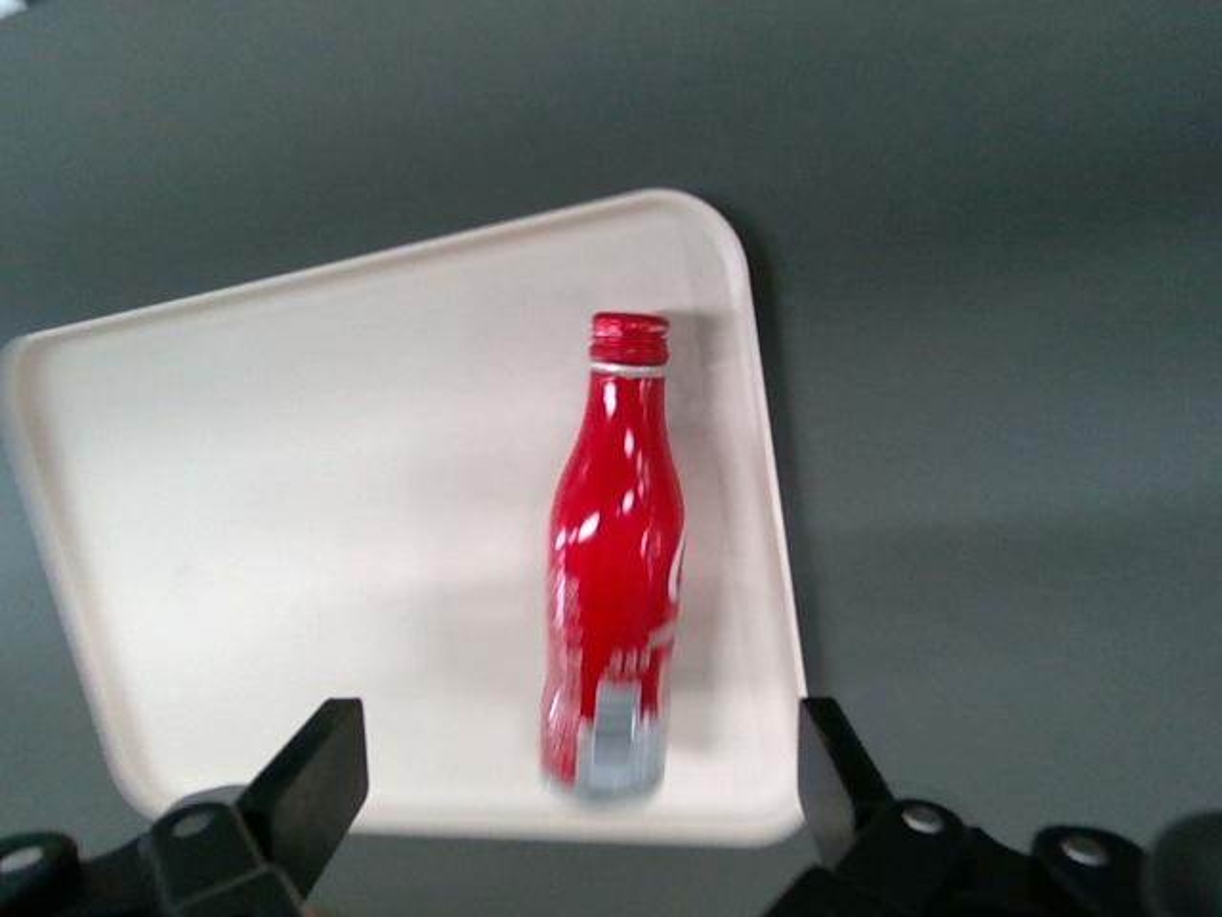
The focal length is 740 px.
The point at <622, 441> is 3 cm above the table.
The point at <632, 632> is 4 cm above the table.
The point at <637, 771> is 4 cm above the table.
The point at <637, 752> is 4 cm above the table.
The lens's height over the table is 29 cm.
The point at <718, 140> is 0 cm above the table.
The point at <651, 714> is 3 cm above the table.
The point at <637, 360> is 3 cm above the table.
